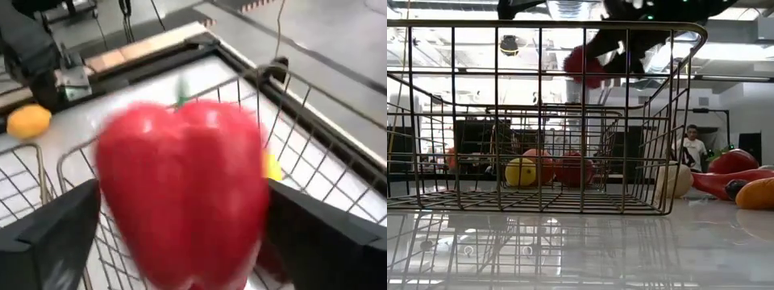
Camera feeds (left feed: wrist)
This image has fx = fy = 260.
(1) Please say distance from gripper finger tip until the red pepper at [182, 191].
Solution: 2.0 centimeters
